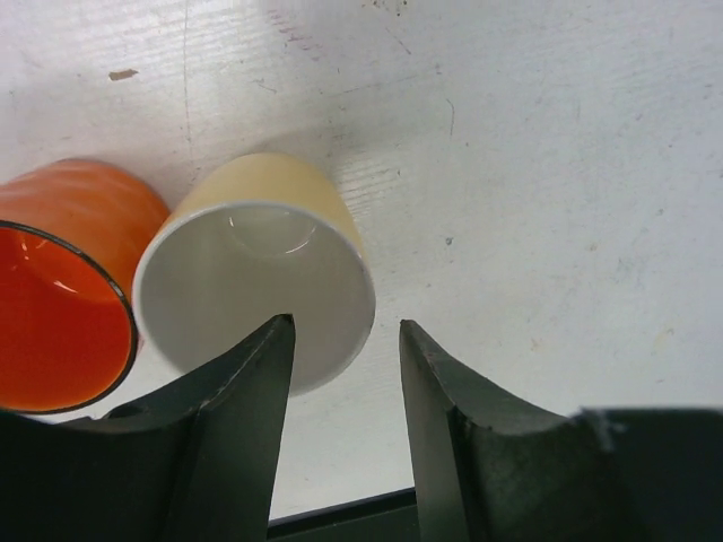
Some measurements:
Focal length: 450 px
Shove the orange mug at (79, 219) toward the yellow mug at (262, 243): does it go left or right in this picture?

right

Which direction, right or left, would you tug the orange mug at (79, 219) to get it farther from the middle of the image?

left

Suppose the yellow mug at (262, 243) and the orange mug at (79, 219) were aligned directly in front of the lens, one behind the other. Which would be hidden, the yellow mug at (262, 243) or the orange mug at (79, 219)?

the yellow mug

